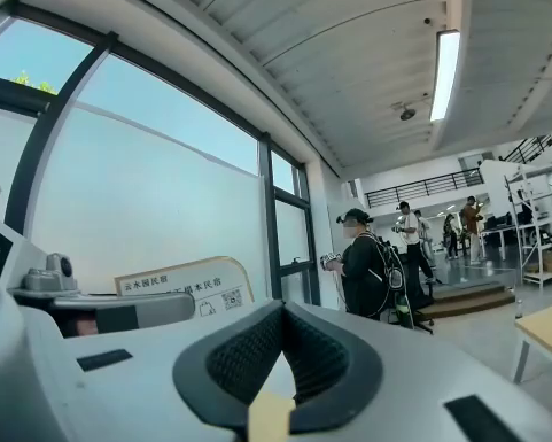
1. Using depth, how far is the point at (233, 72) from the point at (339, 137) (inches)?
About 73.2 in, straight-line.
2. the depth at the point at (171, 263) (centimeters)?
Approximately 91.4 cm.
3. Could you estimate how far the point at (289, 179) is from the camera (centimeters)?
It's about 242.3 cm away.
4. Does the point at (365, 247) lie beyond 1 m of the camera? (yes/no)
yes
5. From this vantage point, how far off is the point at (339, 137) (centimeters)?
It's about 242.4 cm away.
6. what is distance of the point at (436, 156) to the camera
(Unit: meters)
Its depth is about 2.365 m.
